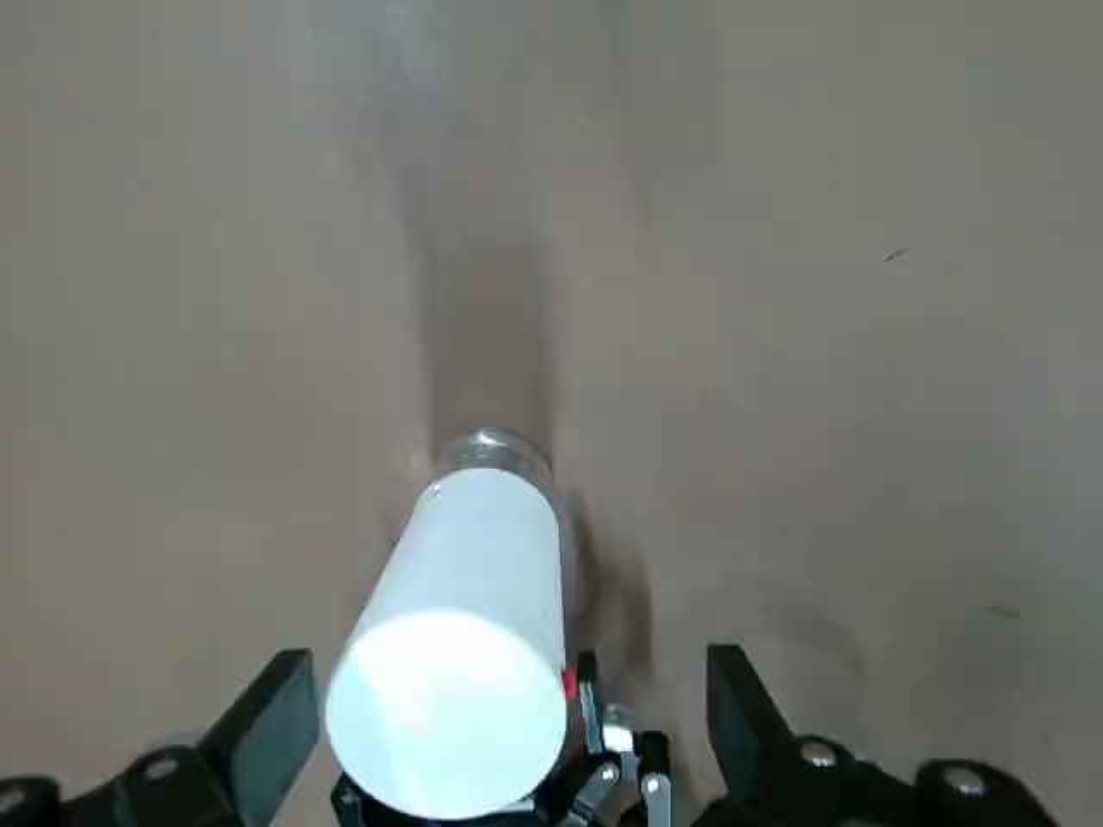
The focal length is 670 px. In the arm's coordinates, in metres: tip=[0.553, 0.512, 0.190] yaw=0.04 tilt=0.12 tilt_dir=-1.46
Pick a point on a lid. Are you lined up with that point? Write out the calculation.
Lid: at (457, 690)
Going straight down, the gripper lands at: (518, 627)
Error right in the image ≈ -0.014 m
Error up in the image ≈ -0.010 m
Image right, in the arm's axes = (cos(yaw), sin(yaw)) = (cos(0.04), sin(0.04)) = (0.999, 0.040)
Image up, in the arm's axes = (-sin(yaw), cos(yaw)) = (-0.040, 0.999)
Move = error right * image right + error up * image up = -0.014 * (0.999, 0.040) + (-0.010) * (-0.040, 0.999) = (-0.014, -0.011) m
Target = tip + move = (0.553, 0.512) + (-0.014, -0.011) = (0.539, 0.501) m
Length of the move = sqrt((-0.014)^2 + (-0.011)^2) = 0.018 m
Lined up (within 0.02 m)? 0.018 < 0.02, so yes
